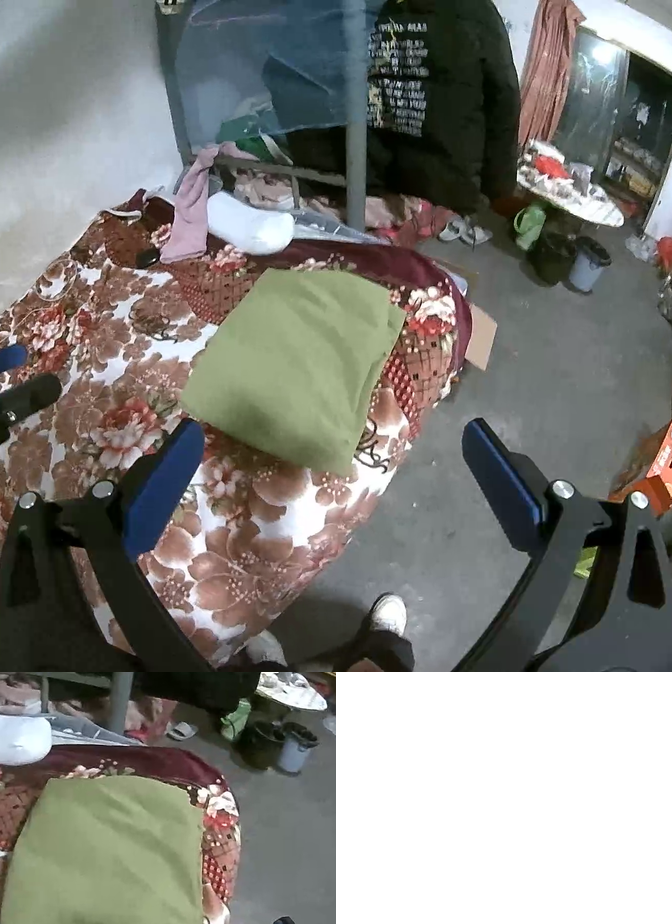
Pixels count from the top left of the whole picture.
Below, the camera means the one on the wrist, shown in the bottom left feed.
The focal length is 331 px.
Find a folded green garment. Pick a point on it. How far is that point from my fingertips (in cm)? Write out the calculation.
Where the fingertips would meet: pixel (133, 916), depth ≈ 13.1 cm
Folded green garment: pixel (108, 874), depth ≈ 54.1 cm
Ahead = object depth - fingertip depth = 54.1 - 13.1 = 41.0 cm
Right of the fingertips ≈ -4.2 cm
Down from the fingertips ≈ 3.7 cm
Straight-line distance = √(ahead² + right² + down²) = √(41.0² + (-4.2)² + 3.7²) = 41.4 cm
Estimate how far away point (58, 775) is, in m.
0.78
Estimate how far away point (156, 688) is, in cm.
85.5
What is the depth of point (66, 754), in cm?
82.3
